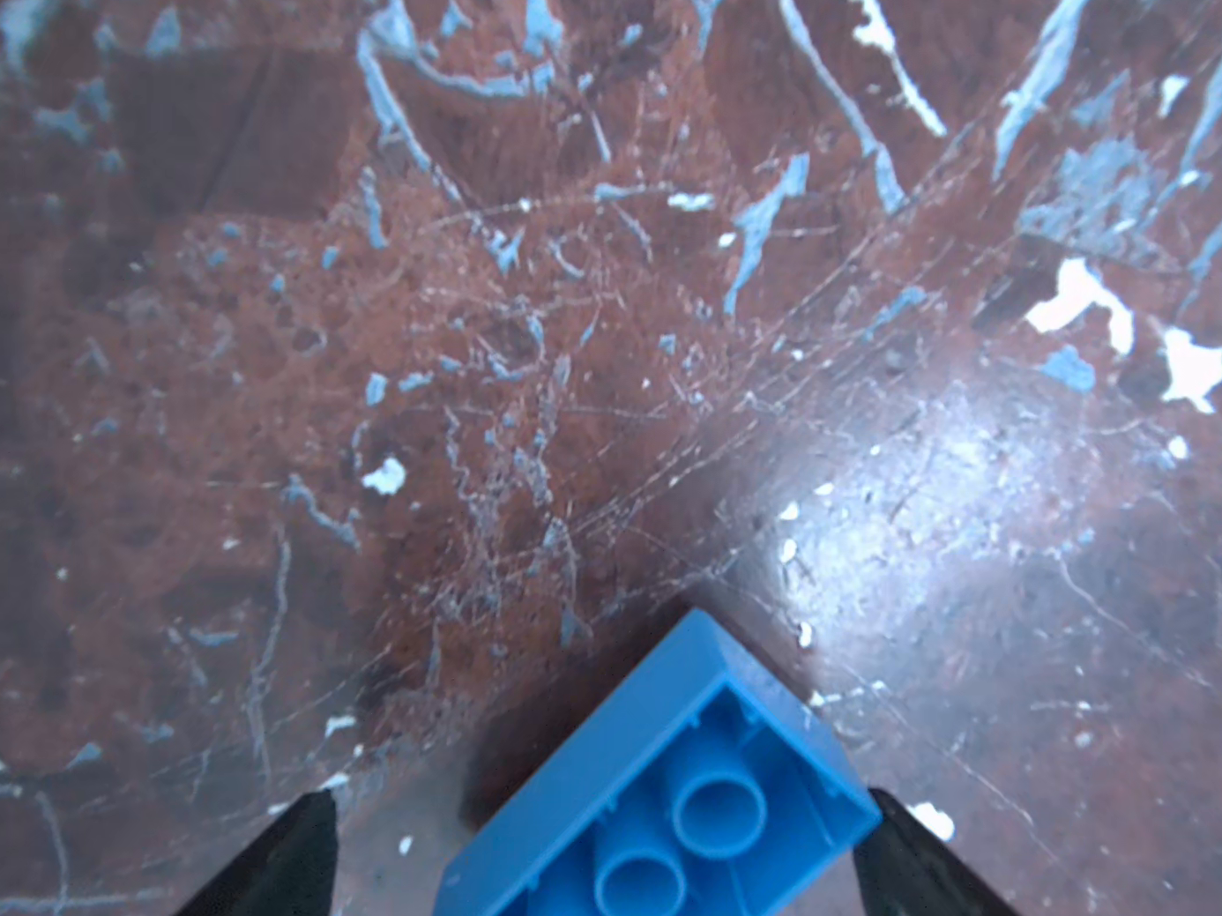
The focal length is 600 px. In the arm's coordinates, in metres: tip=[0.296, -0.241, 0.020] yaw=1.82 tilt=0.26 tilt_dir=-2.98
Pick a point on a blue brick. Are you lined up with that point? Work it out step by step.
Blue brick: pixel (644, 842)
Spot straight below the gripper: (590, 832)
Gap right in the image ~ 0.008 m
Gap up in the image ~ 0.005 m
Image right, in the arm's axes = (cos(yaw), sin(yaw)) = (cos(1.82), sin(1.82)) = (-0.247, 0.969)
Image up, in the arm's axes = (-sin(yaw), cos(yaw)) = (-0.969, -0.247)
Move = gap right * image right + gap up * image up = 0.008 * (-0.247, 0.969) + 0.005 * (-0.969, -0.247) = (-0.007, 0.007) m
Goal = tip + move = (0.296, -0.241) + (-0.007, 0.007) = (0.289, -0.234) m
Distance to move = sqrt((-0.007)**2 + 0.007**2) = 0.010 m
Lined up (within 0.02 m)? 0.010 < 0.02, so yes
